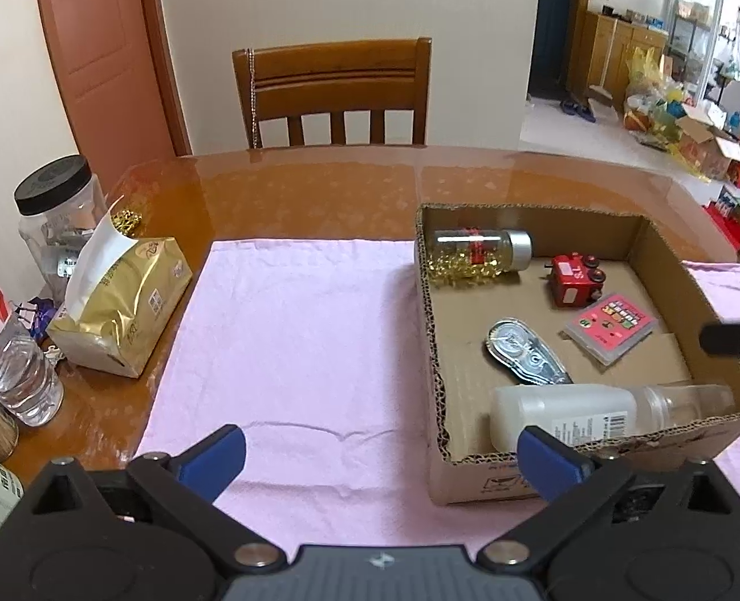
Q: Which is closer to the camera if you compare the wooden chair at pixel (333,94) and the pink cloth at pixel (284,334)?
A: The pink cloth is nearer.
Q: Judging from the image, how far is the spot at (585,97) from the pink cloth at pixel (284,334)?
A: Around 147.9 in, point to point.
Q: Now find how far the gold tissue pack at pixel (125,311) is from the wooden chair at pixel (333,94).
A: approx 24.2 in
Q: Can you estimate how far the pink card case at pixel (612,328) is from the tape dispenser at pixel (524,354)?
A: Around 3.6 in.
